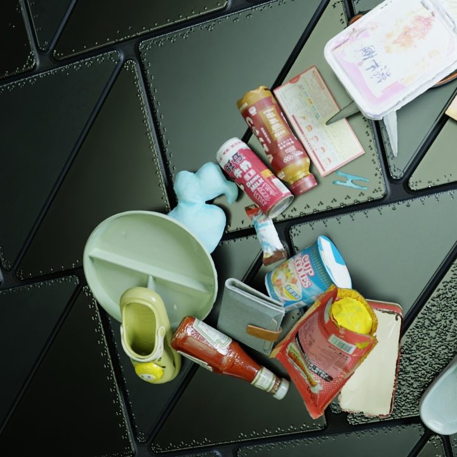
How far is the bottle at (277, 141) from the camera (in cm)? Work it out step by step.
Edges: (249, 91), (306, 191)
True size across the line of sight ~ 18.0 cm
Size in the image = sqrt((306 - 249)**2 + (191 - 91)**2) = 115 px
Focal length ~ 580 px
Distance = focal length * true size / size in the image = 580 * 18.0 / 115 = 90.8 cm
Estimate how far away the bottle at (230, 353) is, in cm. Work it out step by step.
Edges: (176, 329), (287, 390)
True size across the line of sight ~ 20.7 cm
Size in the image = sqrt((287 - 176)**2 + (390 - 329)**2) = 127 px
Distance = focal length * true size / size in the image = 580 * 20.7 / 127 = 94.5 cm
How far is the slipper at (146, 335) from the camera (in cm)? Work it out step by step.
Edges: (131, 287), (161, 383)
True size across the line of sight ~ 16.4 cm
Size in the image = sqrt((161 - 131)**2 + (383 - 287)**2) = 101 px
Distance = focal length * true size / size in the image = 580 * 16.4 / 101 = 94.2 cm
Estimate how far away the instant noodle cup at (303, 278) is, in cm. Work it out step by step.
Edges: (266, 290), (343, 259)
True size across the line of sight ~ 12.8 cm
Size in the image = sqrt((343 - 266)**2 + (290 - 259)**2) = 83 px
Distance = focal length * true size / size in the image = 580 * 12.8 / 83 = 89.4 cm
